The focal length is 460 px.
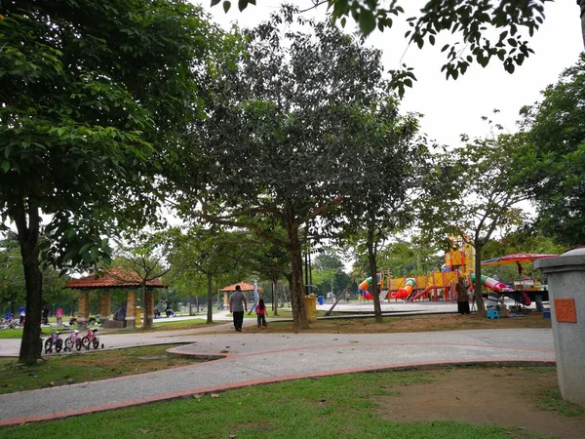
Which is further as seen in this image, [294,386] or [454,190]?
[454,190]

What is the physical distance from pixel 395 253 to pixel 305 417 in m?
17.9

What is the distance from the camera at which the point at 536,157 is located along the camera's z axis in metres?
13.8

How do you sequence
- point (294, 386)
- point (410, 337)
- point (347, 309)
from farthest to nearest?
point (347, 309) → point (410, 337) → point (294, 386)

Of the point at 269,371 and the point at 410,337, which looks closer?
the point at 269,371

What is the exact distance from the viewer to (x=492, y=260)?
19.0 meters

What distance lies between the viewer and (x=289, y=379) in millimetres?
6434

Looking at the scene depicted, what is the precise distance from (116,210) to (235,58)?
14.0 feet

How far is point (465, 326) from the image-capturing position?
14.4 metres

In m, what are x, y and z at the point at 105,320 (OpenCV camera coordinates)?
(-10.99, 5.94, 26.91)

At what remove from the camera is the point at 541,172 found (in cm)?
1271

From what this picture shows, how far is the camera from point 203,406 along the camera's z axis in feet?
16.7

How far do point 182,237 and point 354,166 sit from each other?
7.77 meters

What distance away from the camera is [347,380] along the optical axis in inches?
243

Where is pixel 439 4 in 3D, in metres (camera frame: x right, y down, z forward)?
(0.97, -1.42, 3.02)

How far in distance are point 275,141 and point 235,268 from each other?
39.7 ft

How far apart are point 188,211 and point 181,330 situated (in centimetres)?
915

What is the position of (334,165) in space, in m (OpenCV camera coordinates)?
(1.15, -1.47, 12.44)

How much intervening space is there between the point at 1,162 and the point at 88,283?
74.6 feet

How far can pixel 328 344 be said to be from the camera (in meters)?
10.5

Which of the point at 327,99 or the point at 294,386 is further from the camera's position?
the point at 327,99

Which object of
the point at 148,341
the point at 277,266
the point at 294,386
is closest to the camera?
the point at 294,386

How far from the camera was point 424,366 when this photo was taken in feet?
23.0
